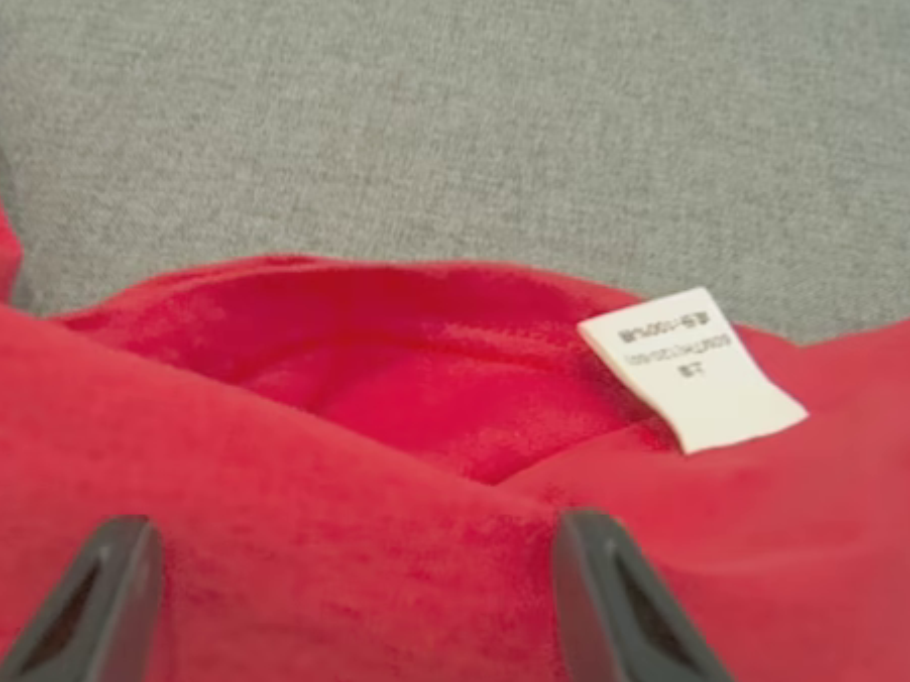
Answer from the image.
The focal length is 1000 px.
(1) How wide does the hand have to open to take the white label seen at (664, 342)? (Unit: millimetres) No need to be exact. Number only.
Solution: 29
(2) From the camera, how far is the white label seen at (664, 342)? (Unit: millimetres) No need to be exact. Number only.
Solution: 167
